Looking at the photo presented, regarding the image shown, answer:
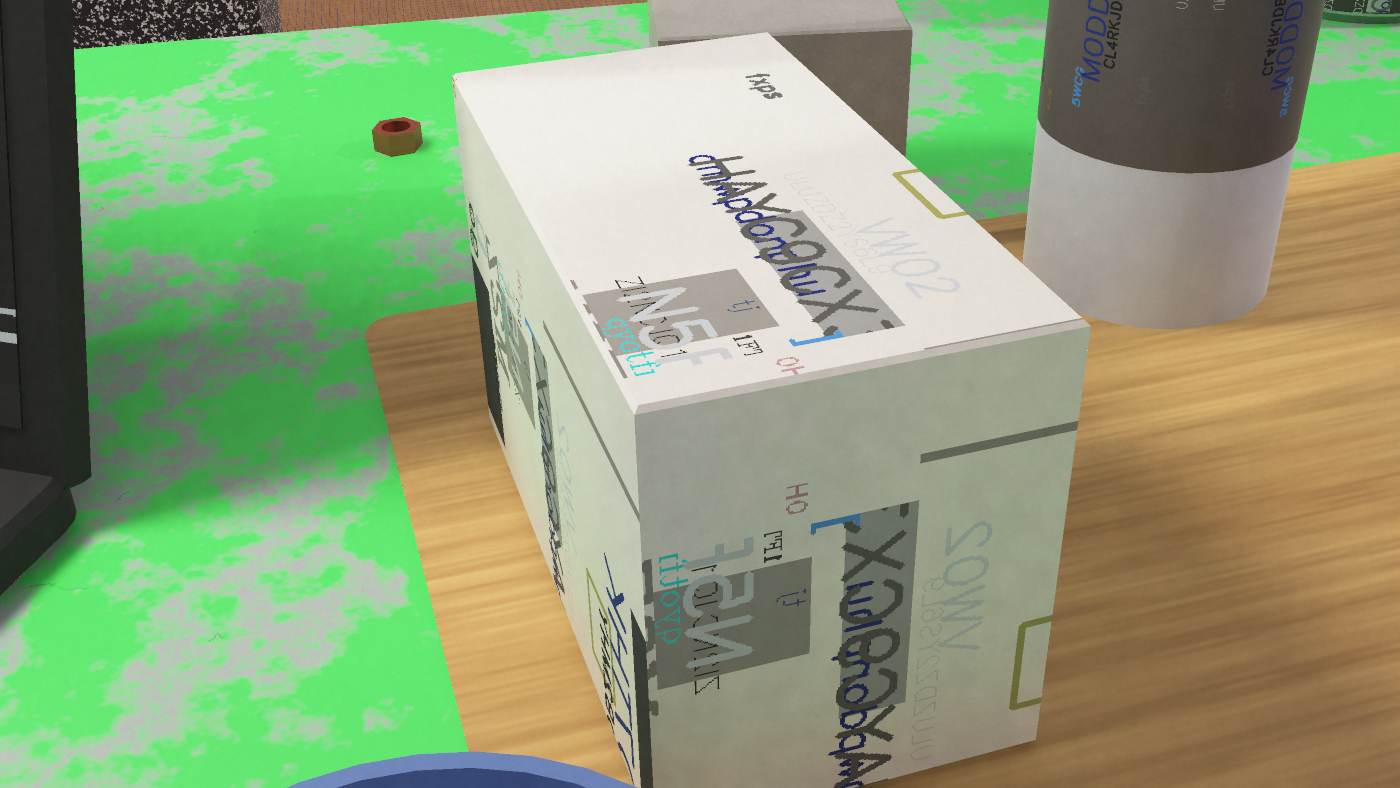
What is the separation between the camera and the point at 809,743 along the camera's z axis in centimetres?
23.5

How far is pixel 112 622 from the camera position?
0.28 metres

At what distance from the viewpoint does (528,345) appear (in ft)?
0.87

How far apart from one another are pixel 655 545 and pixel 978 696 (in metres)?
0.07

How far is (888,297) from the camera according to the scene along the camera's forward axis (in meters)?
0.22

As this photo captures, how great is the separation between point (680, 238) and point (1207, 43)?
15.4 cm

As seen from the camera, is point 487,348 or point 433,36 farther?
point 433,36

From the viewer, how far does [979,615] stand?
233 millimetres

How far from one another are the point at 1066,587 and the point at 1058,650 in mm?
18

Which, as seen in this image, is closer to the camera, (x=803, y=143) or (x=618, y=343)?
(x=618, y=343)

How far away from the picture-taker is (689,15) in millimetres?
377

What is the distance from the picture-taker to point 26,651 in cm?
27.7

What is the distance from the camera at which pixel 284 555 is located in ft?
0.98

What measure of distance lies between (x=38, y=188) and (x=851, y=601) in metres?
0.17

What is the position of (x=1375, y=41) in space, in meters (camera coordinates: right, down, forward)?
(0.230, -0.120, 0.527)

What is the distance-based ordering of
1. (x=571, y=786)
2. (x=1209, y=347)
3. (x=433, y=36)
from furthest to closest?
(x=433, y=36)
(x=1209, y=347)
(x=571, y=786)

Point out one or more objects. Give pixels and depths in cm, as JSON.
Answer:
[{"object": "box", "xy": [767, 415], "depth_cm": 20.1}]

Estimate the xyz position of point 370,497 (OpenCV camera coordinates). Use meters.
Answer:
(-0.067, 0.021, 0.315)
